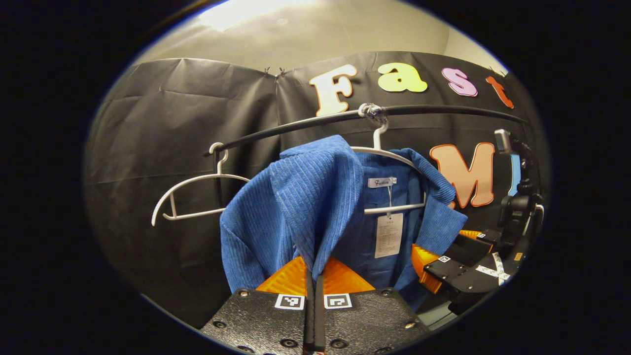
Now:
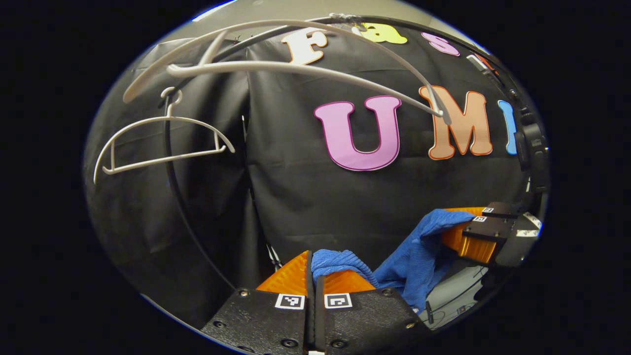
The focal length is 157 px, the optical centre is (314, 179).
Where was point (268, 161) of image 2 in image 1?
hidden
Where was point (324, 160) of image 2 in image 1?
hidden
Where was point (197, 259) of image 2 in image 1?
[222, 279]
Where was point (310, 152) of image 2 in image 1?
hidden
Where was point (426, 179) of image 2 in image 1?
hidden
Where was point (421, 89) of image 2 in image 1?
[432, 151]
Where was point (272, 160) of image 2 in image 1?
hidden
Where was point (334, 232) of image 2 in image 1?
hidden
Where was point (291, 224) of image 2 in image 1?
hidden
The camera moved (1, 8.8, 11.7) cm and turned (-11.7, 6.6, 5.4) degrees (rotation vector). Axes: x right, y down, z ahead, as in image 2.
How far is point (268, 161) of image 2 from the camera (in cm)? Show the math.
Same point in image 1: hidden, so can't triangulate
Depth ≈ 63.9 cm
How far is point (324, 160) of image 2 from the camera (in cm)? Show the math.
Same point in image 1: hidden, so can't triangulate
Depth ≈ 57.5 cm
